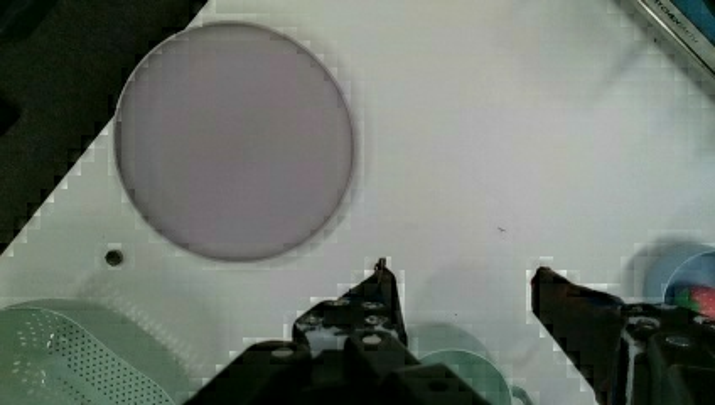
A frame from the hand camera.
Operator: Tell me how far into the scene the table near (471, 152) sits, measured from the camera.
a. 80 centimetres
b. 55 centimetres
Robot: b
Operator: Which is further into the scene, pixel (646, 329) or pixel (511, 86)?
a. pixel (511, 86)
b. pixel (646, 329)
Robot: a
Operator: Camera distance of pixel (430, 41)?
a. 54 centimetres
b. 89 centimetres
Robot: a
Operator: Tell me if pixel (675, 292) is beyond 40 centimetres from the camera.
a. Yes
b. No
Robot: a
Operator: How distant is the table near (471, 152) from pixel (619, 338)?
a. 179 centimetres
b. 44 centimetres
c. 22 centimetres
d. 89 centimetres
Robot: b
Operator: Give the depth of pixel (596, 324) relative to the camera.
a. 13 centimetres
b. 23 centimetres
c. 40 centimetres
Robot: a
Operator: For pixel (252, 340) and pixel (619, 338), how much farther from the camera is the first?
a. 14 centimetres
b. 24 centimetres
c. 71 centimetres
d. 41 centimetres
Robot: d
